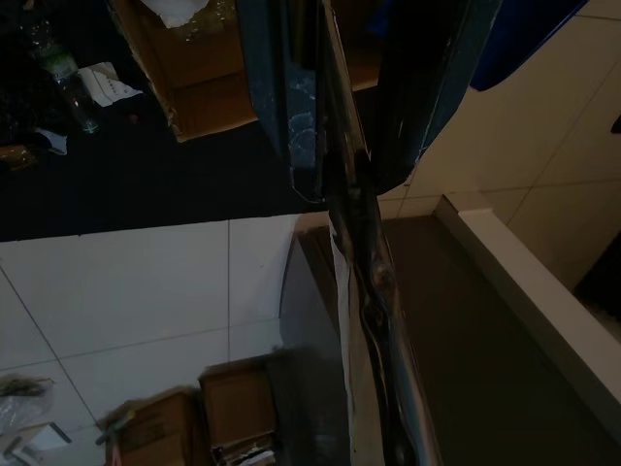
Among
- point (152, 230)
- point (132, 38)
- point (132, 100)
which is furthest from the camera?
point (152, 230)

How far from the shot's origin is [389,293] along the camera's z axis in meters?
0.073

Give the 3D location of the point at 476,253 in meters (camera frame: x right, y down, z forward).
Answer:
(0.455, 0.044, 1.036)

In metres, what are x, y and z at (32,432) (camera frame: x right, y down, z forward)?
(-0.893, 0.631, 1.231)

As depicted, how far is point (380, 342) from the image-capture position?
0.070 meters

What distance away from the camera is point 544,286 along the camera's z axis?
94.3 centimetres

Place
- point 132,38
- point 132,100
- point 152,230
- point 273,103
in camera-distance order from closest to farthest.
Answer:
1. point 273,103
2. point 132,38
3. point 132,100
4. point 152,230

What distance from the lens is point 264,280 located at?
45.64 inches

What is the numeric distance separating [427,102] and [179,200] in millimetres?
856

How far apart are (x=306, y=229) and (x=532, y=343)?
62.8 centimetres

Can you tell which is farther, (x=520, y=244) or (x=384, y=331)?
(x=520, y=244)

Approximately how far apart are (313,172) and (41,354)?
126.1 cm

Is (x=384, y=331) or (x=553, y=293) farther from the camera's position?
(x=553, y=293)

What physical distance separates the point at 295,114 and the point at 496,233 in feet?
3.666

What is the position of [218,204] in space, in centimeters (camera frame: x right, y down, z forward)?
(-21.4, -7.9, 91.1)

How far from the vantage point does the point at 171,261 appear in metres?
0.982

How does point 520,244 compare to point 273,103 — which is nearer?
point 273,103

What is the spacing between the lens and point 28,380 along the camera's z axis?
1097 mm

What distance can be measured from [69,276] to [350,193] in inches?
39.81

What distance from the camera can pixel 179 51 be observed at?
0.659m

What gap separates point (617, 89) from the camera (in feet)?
3.535

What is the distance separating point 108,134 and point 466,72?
77.8cm

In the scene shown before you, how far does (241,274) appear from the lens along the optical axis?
3.630ft
